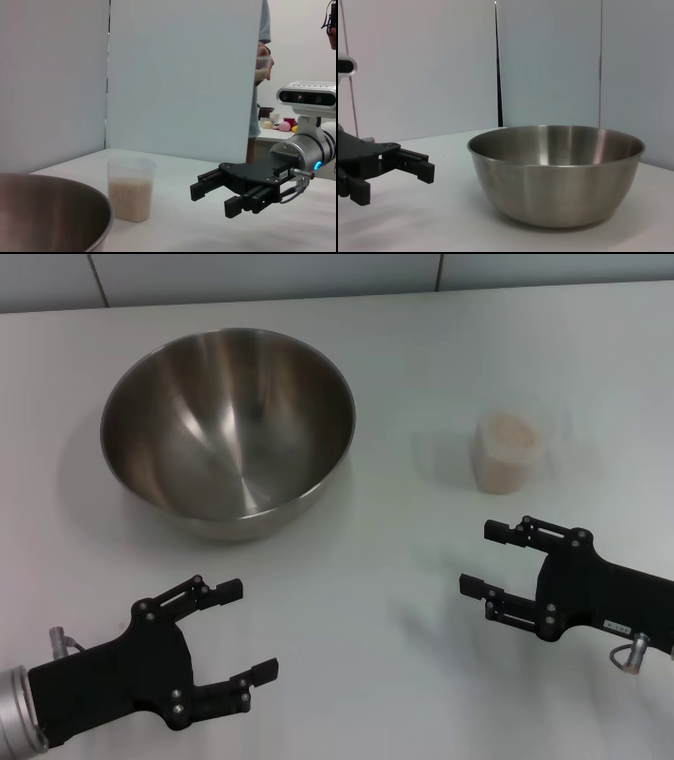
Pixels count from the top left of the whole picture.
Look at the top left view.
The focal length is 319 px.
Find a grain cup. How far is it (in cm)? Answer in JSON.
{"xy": [131, 189], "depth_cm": 41.6}
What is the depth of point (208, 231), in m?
0.430
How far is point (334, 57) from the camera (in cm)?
177.9
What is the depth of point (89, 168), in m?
0.685
